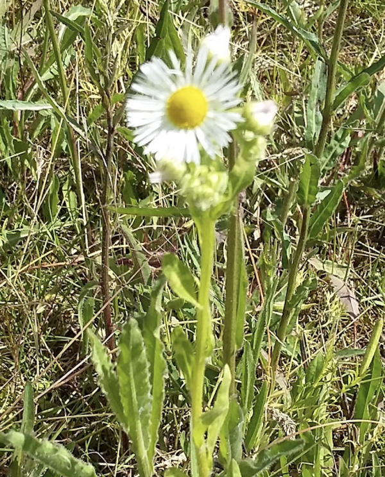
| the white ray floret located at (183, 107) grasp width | 0.9 in |
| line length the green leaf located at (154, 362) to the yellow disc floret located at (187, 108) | 2.5 in |
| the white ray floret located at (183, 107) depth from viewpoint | 8.1 in |
